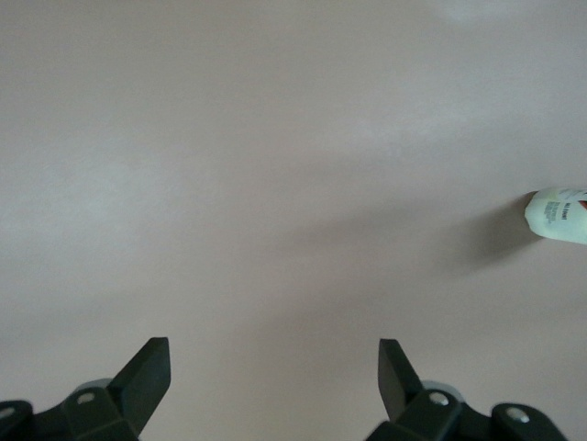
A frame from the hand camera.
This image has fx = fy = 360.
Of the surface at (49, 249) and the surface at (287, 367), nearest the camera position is the surface at (49, 249).
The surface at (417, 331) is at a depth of 52 cm.
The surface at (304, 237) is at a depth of 48 cm.
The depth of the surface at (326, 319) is 50 cm.
